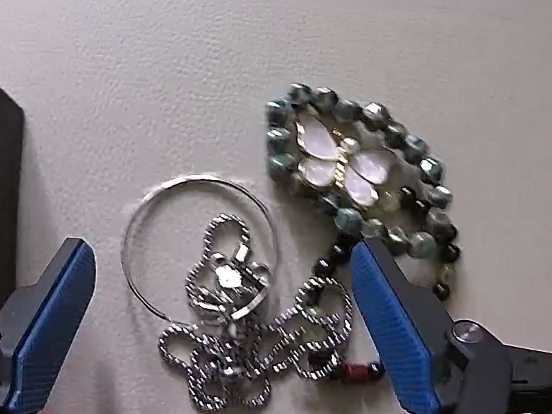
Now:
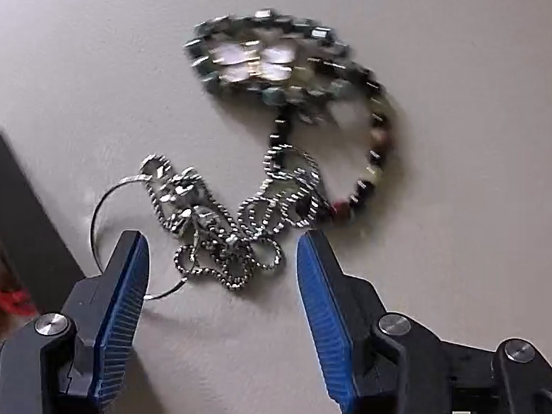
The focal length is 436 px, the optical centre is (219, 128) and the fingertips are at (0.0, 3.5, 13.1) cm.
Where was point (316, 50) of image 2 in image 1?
[414, 181]
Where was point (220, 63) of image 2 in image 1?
[303, 148]
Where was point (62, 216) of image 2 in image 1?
[43, 240]
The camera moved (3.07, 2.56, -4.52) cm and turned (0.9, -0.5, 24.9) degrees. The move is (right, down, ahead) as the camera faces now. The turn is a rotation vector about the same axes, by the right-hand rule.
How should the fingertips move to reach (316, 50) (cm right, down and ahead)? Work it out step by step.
In image 1: (414, 181)
Lens distortion: too large to triangulate
Depth ≈ 19.1 cm
Right of the camera ≈ 4.4 cm
Down from the camera ≈ -3.5 cm
From the fingertips = (right, down, depth) - fingertips = (4.4, -3.5, 19.1) - (0.0, 3.5, 13.1) = (4.4, -7.0, 6.0) cm
Between the fingers? no
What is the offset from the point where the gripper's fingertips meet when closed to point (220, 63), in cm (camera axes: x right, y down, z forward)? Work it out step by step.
In image 1: (303, 148)
Lens distortion: small
With the camera's turn undone = (303, 148) rotated by (-0.9, 0.5, -24.9) degrees = (309, 117)
Parallax in x = 309 - 220 = 89 px
Pixels from centre = 309 - 219 = 90 px
Depth = (focal length · move right - pixels from centre · move ahead) / parallax = (436 · 3.07 - 90 · (-4.52)) / 89 = (1338.52 - (-406.8)) / 89 = 1745.32 / 89 = 19.6 cm
Right of the camera = (x - centre x) · depth / focal length = (220 - 219) · 19.6 / 436 = 0.0 cm
Down from the camera = (y - centre y) · depth / focal length = (63 - 128) · 19.6 / 436 = -2.9 cm
From the fingertips = (right, down, depth) - fingertips = (0.0, -2.9, 19.6) - (0.0, 3.5, 13.1) = (0.0, -6.4, 6.5) cm
Between the fingers? no
